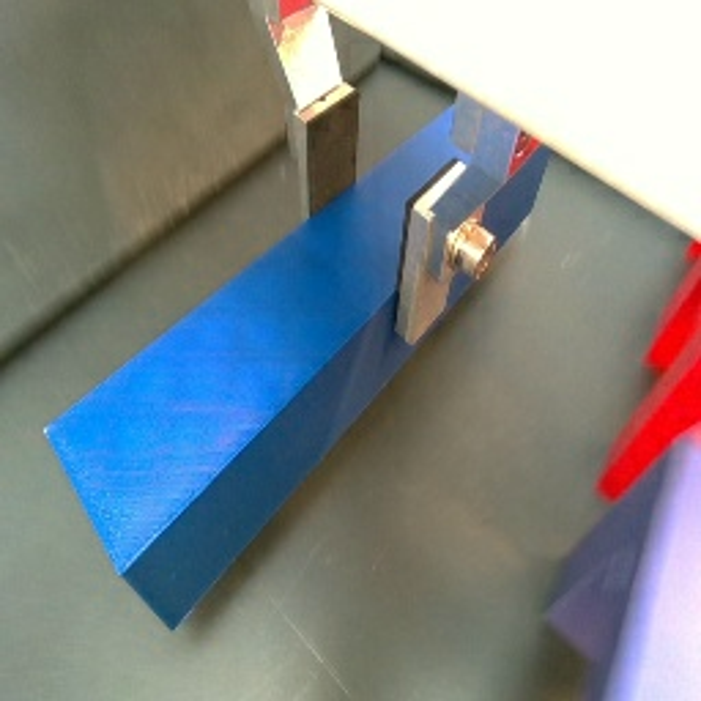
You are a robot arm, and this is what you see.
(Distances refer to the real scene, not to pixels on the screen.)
point (64, 165) to point (527, 340) dist = 220 mm.
dist point (357, 532) to point (524, 650) = 60 mm.
camera-to-point (475, 409) distance = 179 mm.
point (527, 340) z distance from camera = 198 mm.
true distance point (67, 453) to point (141, 56) = 167 mm.
nearest to cam (point (357, 532)|point (141, 56)) = Point (357, 532).
nearer to lens (point (64, 165) / point (524, 650)) = Point (524, 650).
